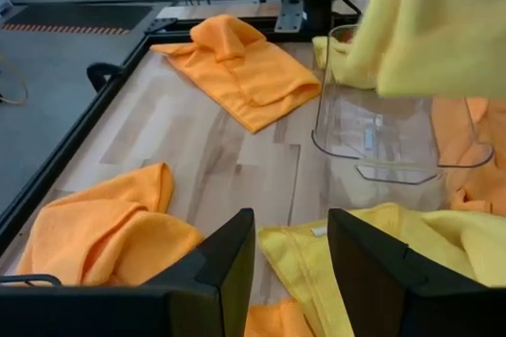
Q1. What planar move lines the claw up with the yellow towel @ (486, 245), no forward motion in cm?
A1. The offset is 19.3 centimeters to the right and 10.8 centimeters down.

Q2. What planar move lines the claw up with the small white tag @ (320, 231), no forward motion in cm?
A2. The offset is 5.3 centimeters to the right and 13.3 centimeters down.

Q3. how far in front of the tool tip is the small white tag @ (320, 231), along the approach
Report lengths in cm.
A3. That'd be 20.8 centimeters.

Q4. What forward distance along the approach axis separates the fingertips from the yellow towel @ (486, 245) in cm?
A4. Looks like 14.5 centimeters.

